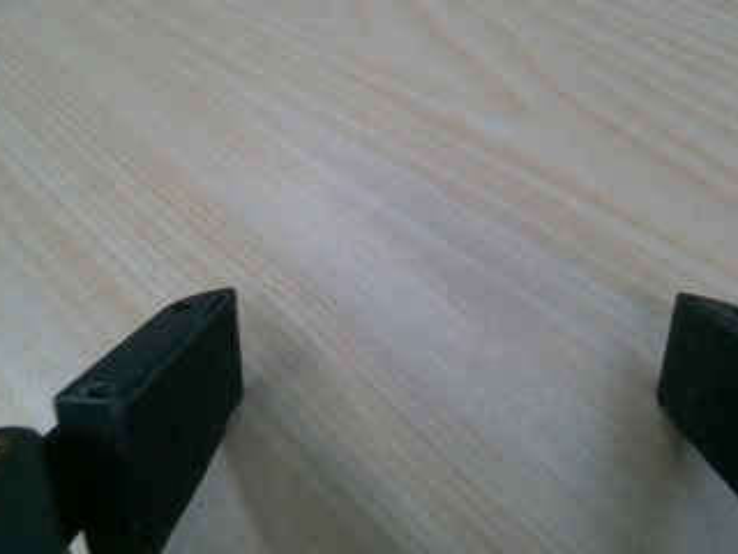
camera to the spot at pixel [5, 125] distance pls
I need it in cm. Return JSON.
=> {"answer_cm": 14.4}
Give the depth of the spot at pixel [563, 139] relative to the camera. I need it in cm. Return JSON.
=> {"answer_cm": 13.0}
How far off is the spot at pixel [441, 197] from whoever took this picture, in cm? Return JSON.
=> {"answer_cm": 12.3}
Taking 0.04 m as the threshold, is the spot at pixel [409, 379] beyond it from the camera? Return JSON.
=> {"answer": true}
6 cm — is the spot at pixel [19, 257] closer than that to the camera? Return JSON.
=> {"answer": false}
